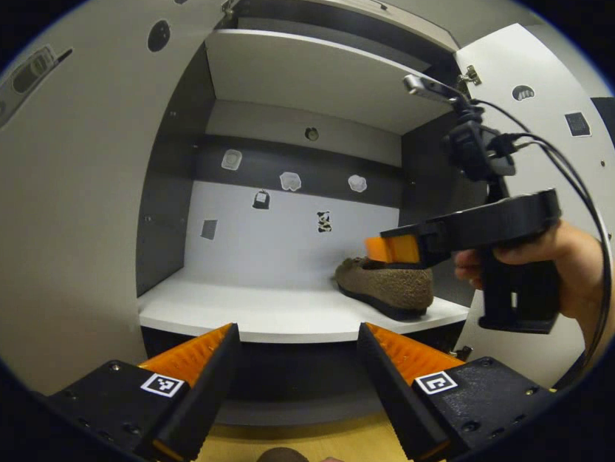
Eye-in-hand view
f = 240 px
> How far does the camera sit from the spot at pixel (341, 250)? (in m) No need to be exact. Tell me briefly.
Looks like 0.51 m.
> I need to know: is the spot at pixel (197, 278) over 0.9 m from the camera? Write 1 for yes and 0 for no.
0
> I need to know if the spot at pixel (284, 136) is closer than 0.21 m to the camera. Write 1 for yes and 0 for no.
0
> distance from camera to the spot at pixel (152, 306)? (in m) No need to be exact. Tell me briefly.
Roughly 0.21 m.
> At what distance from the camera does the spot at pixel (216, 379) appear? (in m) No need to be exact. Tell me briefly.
The depth is 0.09 m.
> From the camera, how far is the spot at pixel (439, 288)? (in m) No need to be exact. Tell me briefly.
About 0.38 m from the camera.
